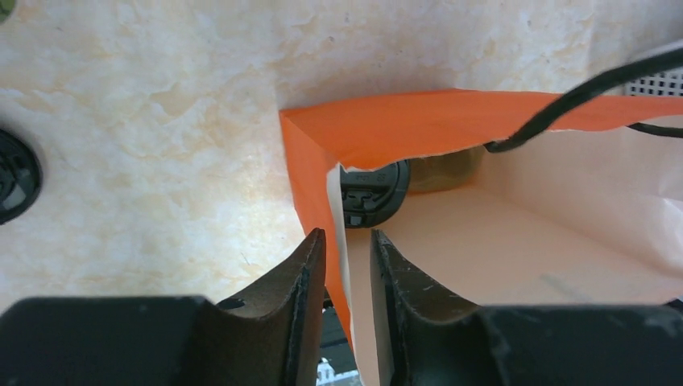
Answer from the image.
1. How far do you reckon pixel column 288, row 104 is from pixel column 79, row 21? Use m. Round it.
0.19 meters
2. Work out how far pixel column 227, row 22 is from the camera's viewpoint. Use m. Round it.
0.33 meters
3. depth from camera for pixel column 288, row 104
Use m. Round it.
0.36 meters
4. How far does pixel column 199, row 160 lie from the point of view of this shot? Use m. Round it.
0.36 meters
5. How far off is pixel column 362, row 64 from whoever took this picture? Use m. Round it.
0.37 meters
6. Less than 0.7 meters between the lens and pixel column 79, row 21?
Yes
